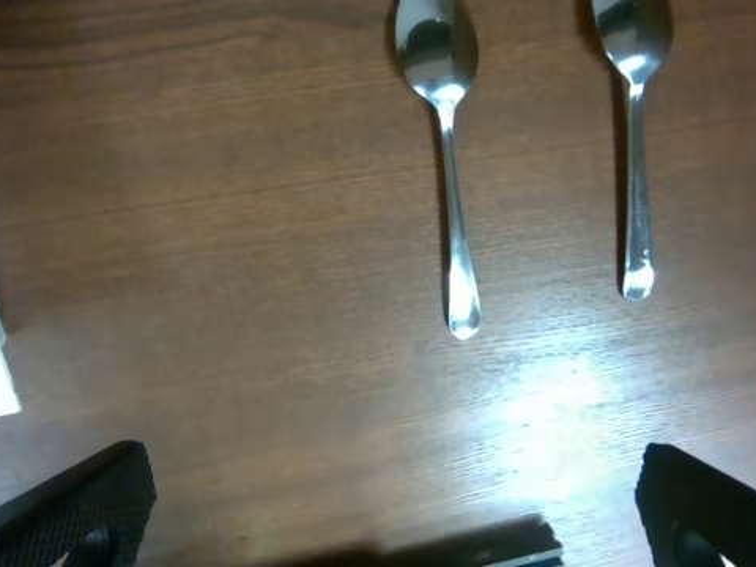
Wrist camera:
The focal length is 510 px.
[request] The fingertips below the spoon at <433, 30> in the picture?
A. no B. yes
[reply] B. yes
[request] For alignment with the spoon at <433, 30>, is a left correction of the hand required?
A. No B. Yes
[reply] A. No
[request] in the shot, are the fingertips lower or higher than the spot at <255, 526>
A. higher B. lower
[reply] A. higher
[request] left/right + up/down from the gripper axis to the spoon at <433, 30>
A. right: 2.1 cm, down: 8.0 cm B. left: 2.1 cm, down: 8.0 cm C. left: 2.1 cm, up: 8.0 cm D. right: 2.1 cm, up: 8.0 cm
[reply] D. right: 2.1 cm, up: 8.0 cm
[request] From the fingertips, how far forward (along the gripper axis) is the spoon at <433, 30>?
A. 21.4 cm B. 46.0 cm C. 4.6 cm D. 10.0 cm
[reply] A. 21.4 cm
